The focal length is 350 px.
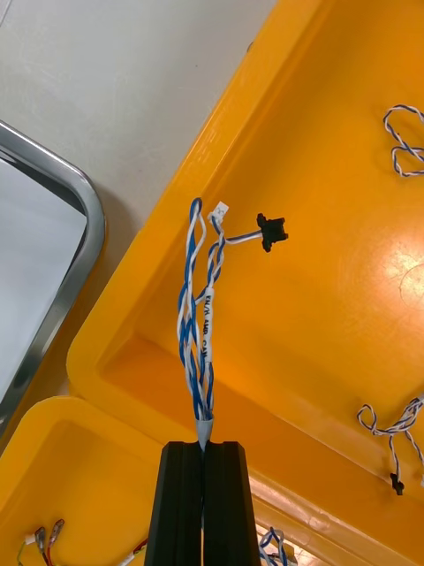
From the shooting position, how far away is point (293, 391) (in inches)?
9.90

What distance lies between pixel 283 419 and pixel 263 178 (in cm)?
17.3

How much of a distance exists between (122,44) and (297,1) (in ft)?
0.374

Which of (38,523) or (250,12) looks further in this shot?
(38,523)

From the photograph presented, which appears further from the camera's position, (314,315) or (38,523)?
(38,523)

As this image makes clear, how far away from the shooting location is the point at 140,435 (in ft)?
0.623

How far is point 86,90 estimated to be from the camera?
21.7 cm

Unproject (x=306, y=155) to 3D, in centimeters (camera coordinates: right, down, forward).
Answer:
(6.4, -8.0, 21.7)

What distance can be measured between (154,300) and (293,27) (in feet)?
0.557

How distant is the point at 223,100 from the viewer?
6.03 inches

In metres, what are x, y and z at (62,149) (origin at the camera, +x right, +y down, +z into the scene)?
(-0.092, -0.086, 0.225)

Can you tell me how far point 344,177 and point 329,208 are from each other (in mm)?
21

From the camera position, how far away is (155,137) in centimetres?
22.1

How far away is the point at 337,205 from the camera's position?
223 millimetres

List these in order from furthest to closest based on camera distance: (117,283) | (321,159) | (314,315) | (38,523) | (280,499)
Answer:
(38,523) > (314,315) > (321,159) > (280,499) > (117,283)

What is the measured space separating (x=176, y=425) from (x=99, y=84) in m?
0.209

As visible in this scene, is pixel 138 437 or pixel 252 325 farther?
pixel 252 325

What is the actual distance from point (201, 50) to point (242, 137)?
9.1cm

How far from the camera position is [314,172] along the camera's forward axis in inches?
8.63

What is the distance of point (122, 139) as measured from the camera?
222 mm

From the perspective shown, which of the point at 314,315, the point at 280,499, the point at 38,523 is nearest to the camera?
the point at 280,499

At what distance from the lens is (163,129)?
0.721ft

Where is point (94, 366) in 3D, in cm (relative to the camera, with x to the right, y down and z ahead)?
(-5.7, 4.4, 18.2)
